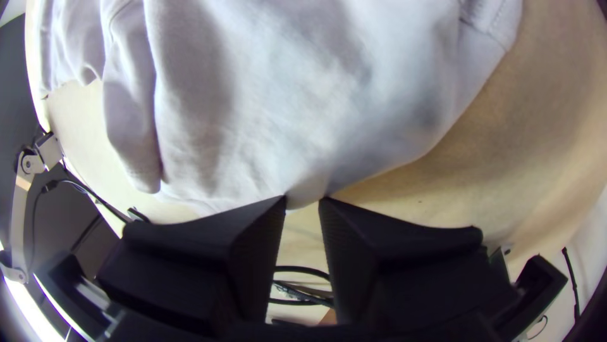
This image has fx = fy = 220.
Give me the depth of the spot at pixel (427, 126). Roughly 76 millimeters from the viewpoint.
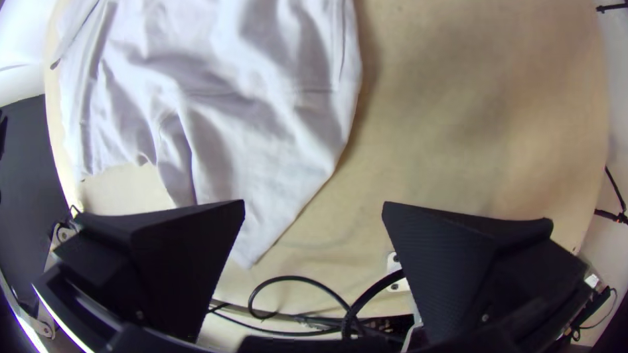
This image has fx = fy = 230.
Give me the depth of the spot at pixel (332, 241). Roughly 187 millimeters from the viewpoint.
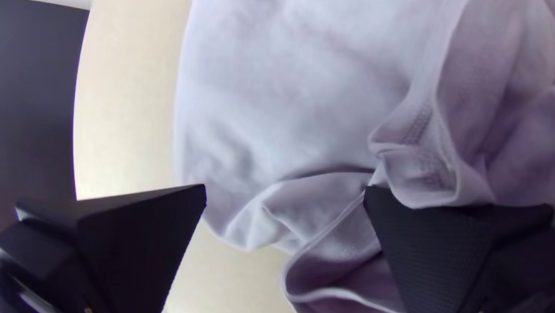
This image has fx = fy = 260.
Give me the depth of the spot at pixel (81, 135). Roughly 422 millimeters from the viewpoint.
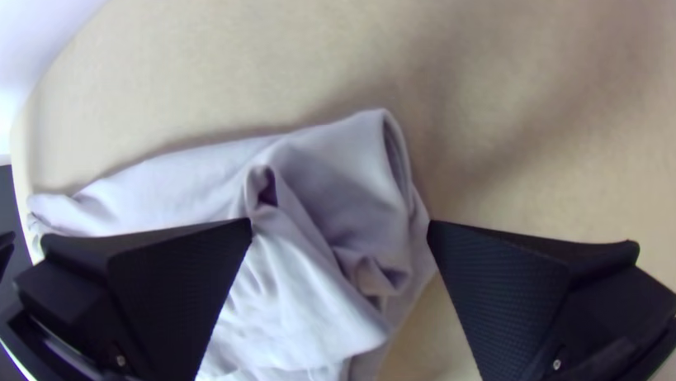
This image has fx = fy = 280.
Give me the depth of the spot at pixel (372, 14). Roughly 118 millimeters from the viewpoint.
